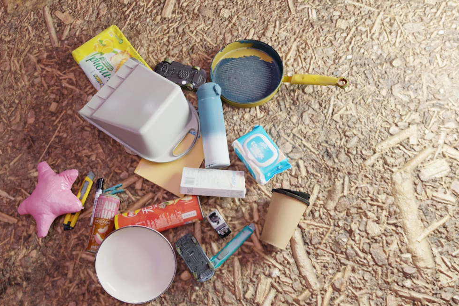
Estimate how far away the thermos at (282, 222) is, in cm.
101.5
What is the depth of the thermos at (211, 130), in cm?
111.3
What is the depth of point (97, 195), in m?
1.126
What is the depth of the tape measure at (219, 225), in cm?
104.1
